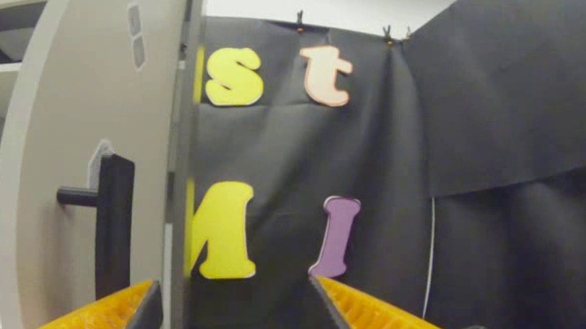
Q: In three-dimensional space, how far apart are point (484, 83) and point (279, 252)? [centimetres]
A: Straight line: 83.1 cm.
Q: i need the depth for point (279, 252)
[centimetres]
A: Around 84.6 cm.
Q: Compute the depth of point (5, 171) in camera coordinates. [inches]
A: About 3.7 in.
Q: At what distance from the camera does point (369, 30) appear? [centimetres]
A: It's 120.0 cm away.
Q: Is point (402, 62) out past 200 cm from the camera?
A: Nope
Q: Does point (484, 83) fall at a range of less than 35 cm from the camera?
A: Nope
